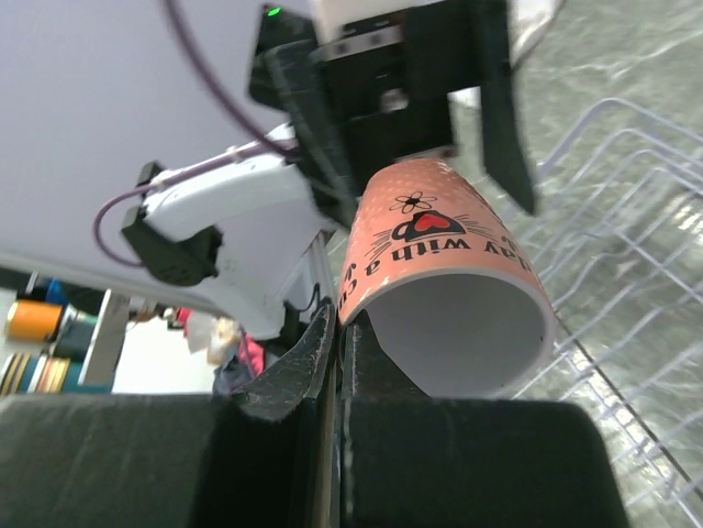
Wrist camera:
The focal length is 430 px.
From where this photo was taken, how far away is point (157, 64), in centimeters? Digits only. 69.7
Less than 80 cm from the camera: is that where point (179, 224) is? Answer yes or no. Yes.
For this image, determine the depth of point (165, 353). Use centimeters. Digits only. 228.2
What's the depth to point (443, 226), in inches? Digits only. 5.1
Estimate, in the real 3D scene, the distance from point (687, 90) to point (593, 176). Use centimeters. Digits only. 10.6
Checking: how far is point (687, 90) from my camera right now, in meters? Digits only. 0.399
